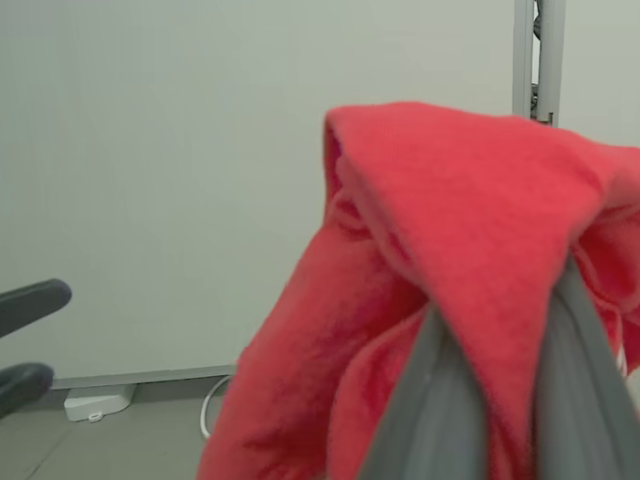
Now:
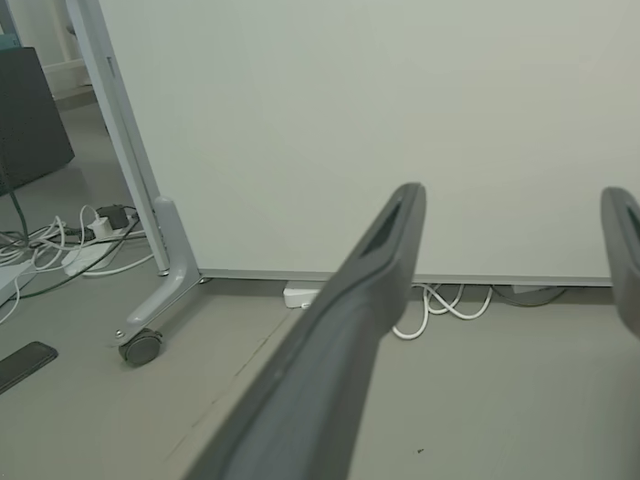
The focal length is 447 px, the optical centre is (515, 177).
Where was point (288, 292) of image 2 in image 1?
[70, 403]
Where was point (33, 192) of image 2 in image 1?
out of view
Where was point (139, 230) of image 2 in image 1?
out of view
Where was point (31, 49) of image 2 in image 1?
out of view
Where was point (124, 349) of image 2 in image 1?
out of view
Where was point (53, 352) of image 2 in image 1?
out of view
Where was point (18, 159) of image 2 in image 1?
out of view
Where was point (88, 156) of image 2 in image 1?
out of view
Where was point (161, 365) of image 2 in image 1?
out of view
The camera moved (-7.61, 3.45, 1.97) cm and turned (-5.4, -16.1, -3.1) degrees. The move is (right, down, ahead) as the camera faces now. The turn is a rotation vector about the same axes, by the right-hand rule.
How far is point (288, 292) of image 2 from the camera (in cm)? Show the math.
In image 1: (70, 403)
Lens distortion: too large to triangulate
Depth by eye ≈ 90.8 cm
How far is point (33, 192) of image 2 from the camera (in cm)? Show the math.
In image 1: out of view, so can't triangulate
Depth by eye ≈ 153.2 cm
